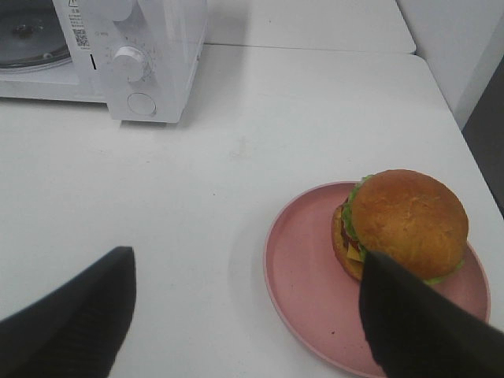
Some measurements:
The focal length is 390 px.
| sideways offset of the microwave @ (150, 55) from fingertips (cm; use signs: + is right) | -10.9 |
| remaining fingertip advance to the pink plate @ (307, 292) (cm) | 20.8 |
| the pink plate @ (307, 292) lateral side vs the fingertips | right |
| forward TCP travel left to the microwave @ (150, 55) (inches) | 14.8 |
